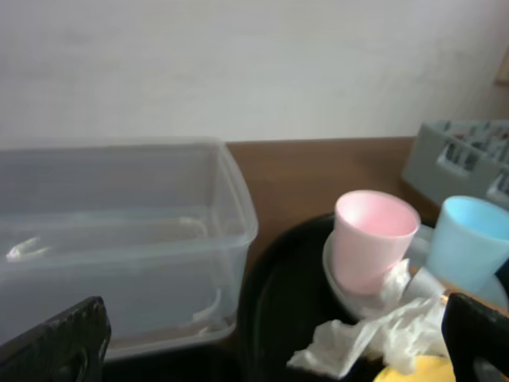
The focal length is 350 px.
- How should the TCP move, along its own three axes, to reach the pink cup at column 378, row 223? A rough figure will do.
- right: 4 inches; down: 4 inches; forward: 9 inches
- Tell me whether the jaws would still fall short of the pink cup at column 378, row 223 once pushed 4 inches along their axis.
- yes
